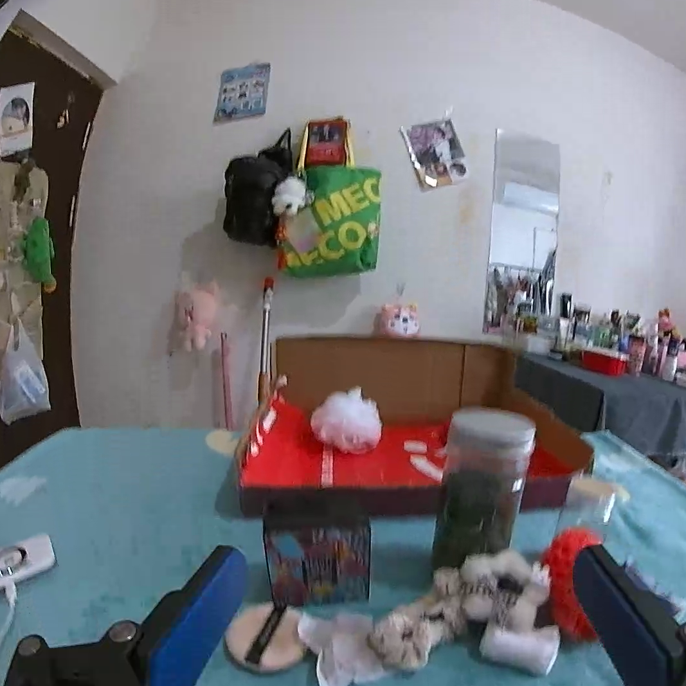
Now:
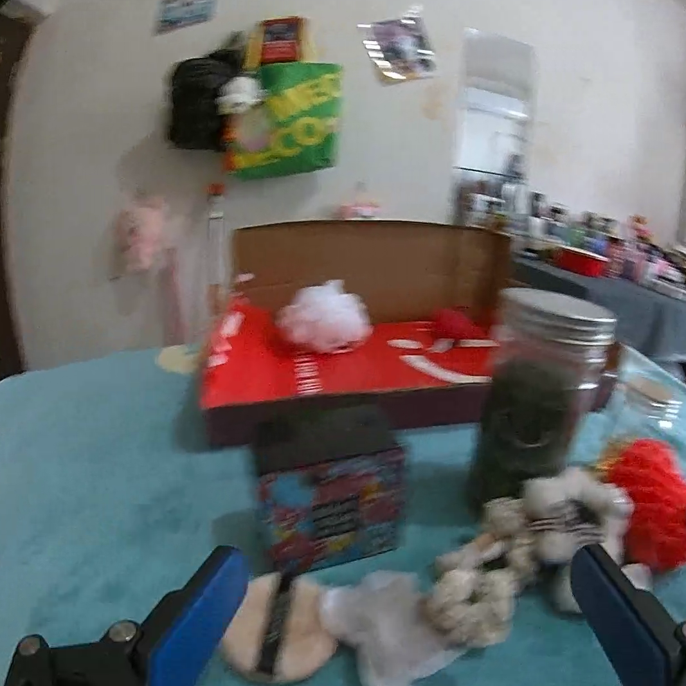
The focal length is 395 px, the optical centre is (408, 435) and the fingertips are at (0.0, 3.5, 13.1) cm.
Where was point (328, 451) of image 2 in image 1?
[314, 520]
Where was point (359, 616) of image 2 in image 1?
[324, 636]
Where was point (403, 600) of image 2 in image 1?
[360, 632]
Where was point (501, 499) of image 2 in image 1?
[442, 568]
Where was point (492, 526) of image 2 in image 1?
[436, 589]
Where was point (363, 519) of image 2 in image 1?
[340, 572]
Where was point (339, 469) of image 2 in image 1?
[322, 534]
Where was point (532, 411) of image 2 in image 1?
[470, 507]
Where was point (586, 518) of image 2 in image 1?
[509, 589]
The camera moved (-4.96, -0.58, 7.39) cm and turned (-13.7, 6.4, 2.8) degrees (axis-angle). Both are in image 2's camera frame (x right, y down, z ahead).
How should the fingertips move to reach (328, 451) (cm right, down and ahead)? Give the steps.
In image 1: (314, 520)
Lens distortion: small
Corrected for the turn = (314, 520) rotated by (13.7, -6.4, -2.8) degrees = (271, 431)
Disparity in x = 271 - 328 = -57 px
Pixels from centre = 271 - 408 = -137 px
Depth = (focal length * move right - pixels from centre * move ahead) / disparity = (395 * (-4.96) - (-137) * 7.39) / (-57) = (-1959.2 - (-1012.43)) / (-57) = -946.77 / (-57) = 16.6 cm
Right of the camera = (x - centre x) * depth / focal length = (328 - 408) * 16.6 / 395 = -3.4 cm
Down from the camera = (y - centre y) * depth / focal length = (451 - 435) * 16.6 / 395 = 0.7 cm
Offset = (right, down, depth) - fingertips = (-3.4, 0.7, 16.6) - (0.0, 3.5, 13.1) = (-3.4, -2.8, 3.5) cm
Between the fingers? no
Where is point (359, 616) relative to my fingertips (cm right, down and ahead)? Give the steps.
In image 1: (324, 636)
Lens distortion: too large to triangulate
Depth ~ 15.1 cm
Right of the camera ~ -2.0 cm
Down from the camera ~ 7.5 cm
Offset = (right, down, depth) - fingertips = (-2.0, 7.5, 15.1) - (0.0, 3.5, 13.1) = (-2.0, 4.0, 2.0) cm
Between the fingers? no
